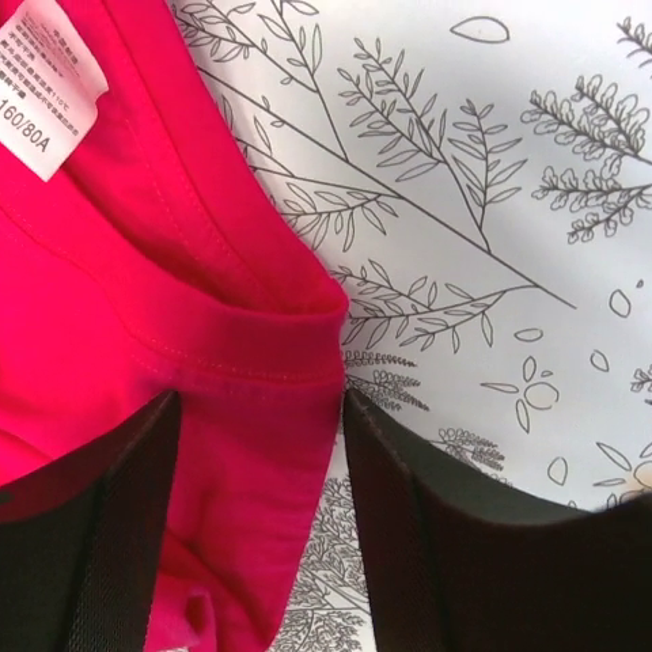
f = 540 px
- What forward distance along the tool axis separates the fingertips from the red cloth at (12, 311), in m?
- It's 0.020 m.
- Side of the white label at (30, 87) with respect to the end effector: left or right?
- Left for the white label at (30, 87).
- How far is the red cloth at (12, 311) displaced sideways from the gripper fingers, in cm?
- 7.1 cm to the left, approximately.
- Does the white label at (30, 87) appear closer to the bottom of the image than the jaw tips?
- No.
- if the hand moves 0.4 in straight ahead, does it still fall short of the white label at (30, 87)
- Yes
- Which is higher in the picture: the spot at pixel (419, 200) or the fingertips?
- The spot at pixel (419, 200) is higher in the picture.
